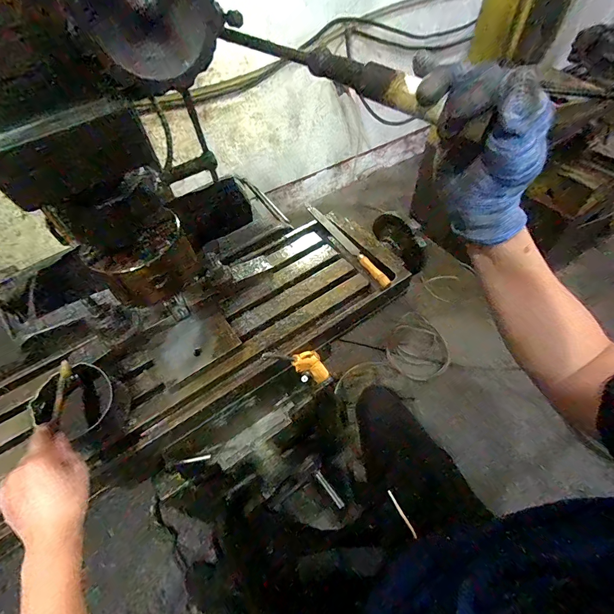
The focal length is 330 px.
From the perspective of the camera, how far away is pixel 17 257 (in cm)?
143.7

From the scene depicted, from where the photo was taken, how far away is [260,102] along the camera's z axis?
5.071ft

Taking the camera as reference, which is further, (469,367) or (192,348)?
(469,367)

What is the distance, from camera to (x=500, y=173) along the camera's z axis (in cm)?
22.3

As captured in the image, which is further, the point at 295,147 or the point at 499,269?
the point at 295,147

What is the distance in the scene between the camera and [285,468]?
24.67 inches

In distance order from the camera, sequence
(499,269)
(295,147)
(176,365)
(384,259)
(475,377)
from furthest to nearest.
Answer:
(295,147), (475,377), (384,259), (176,365), (499,269)

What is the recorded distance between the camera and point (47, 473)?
0.340 metres

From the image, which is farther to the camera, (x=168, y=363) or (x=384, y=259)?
(x=384, y=259)

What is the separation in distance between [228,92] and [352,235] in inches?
46.30

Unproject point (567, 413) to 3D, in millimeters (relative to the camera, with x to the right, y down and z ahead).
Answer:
(272, 111, 346)

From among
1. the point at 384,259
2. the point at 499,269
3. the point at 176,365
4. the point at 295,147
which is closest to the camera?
the point at 499,269

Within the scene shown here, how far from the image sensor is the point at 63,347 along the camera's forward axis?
1.991 ft

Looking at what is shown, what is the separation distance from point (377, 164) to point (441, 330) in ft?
3.995

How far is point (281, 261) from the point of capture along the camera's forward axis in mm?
638

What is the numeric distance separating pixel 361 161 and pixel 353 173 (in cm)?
9.0

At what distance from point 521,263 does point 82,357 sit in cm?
58.0

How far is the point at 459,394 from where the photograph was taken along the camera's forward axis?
143.4cm

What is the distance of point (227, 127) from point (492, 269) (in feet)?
5.135

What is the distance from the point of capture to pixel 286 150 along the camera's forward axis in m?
1.815

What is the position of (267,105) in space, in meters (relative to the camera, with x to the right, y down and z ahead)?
(-0.185, -0.954, 1.571)

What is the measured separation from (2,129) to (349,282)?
48.4 centimetres

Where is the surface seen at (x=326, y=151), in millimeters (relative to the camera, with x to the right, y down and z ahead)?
(113, -911, 1951)
